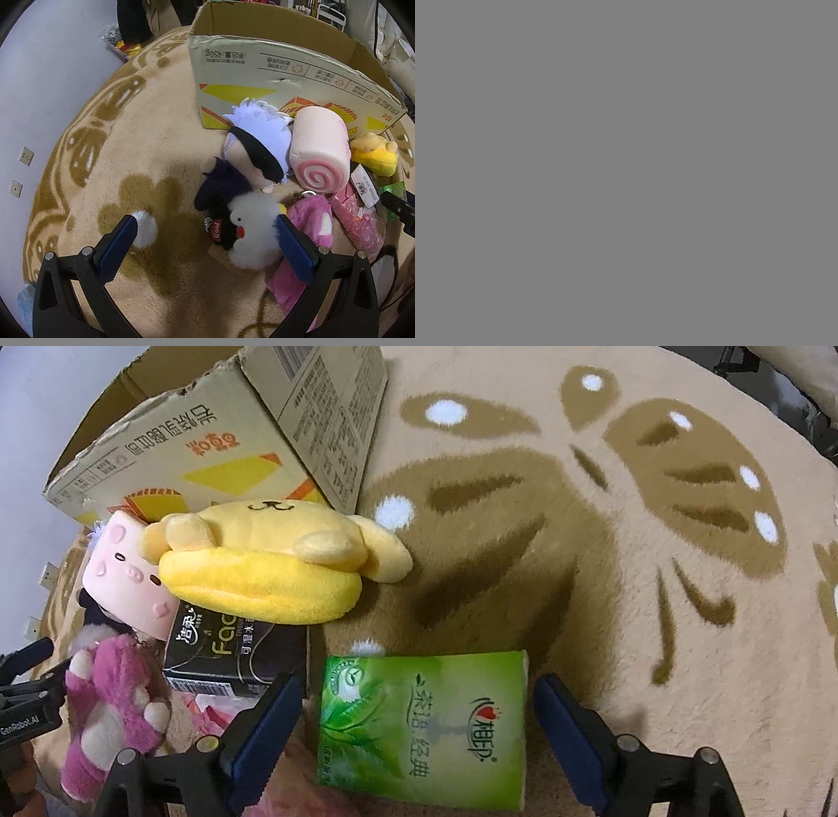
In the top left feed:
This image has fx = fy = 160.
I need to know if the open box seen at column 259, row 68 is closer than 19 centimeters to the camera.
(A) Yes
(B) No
(A)
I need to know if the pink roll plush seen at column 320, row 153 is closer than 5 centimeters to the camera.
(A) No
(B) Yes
(A)
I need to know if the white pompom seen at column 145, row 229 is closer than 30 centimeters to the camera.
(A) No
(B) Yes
(B)
